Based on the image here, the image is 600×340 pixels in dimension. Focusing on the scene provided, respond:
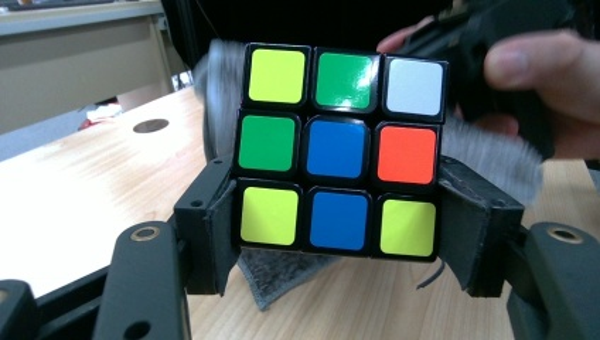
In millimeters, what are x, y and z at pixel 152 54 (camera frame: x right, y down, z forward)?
(-827, -647, 1712)

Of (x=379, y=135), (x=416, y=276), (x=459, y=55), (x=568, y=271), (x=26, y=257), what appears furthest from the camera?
(x=26, y=257)

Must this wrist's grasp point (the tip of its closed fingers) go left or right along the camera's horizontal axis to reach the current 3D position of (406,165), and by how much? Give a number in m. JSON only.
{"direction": "right", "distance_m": 0.020}

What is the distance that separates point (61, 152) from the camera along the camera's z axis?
382mm

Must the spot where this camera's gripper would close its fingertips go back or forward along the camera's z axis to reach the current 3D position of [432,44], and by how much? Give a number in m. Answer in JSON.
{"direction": "forward", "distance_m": 0.061}

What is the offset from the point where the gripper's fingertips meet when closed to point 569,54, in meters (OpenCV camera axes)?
(0.106, -0.051, 0.019)

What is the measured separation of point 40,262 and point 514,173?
328mm

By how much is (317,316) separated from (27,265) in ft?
0.727

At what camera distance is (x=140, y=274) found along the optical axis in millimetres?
58

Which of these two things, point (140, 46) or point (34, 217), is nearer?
point (34, 217)

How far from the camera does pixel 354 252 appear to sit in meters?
0.086

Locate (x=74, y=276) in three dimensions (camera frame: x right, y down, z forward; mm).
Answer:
(-163, 77, 220)

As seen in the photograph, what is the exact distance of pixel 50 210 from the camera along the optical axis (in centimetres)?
28.6

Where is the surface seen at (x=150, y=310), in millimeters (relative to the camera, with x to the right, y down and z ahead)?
(-24, 23, 50)

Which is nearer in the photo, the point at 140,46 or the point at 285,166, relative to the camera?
the point at 285,166

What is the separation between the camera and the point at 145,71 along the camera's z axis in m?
1.699

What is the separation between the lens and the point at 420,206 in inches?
3.37

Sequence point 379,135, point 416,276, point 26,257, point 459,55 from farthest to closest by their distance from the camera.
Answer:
point 26,257 > point 416,276 > point 459,55 > point 379,135

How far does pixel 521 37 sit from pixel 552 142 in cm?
7.4

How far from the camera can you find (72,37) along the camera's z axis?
135.7 centimetres

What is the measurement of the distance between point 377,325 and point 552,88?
0.155m

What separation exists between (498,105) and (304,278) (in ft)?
0.513

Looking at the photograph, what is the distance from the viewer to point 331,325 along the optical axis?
0.184 m

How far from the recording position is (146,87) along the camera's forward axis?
1800 mm

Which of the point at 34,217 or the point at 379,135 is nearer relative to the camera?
the point at 379,135

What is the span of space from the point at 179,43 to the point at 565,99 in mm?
1660

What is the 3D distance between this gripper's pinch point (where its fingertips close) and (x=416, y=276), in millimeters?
140
